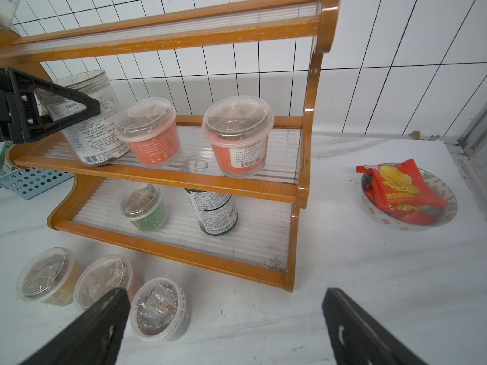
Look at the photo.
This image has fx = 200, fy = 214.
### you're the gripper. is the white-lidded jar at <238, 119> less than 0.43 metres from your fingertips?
Yes

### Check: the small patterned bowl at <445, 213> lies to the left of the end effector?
No

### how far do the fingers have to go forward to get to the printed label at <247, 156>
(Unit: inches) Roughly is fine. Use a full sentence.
In the pointing direction, the distance still to close between the jaws and the printed label at <247, 156> is 6 inches.

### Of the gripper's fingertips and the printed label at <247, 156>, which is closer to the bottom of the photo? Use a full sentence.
The gripper's fingertips are closer to the bottom edge than the printed label at <247, 156>.

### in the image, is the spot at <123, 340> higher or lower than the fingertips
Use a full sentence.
The spot at <123, 340> is lower in the image.

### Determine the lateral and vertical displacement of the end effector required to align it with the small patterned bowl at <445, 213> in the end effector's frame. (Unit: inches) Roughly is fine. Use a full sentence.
The in-plane displacement from the gripper axis to the small patterned bowl at <445, 213> amounts to 12 inches right and 3 inches down.

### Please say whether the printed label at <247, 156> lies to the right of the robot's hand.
Yes

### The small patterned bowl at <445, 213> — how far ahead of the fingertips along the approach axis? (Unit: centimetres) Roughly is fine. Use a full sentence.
The approach-axis offset between the TCP and the small patterned bowl at <445, 213> is 18 centimetres.

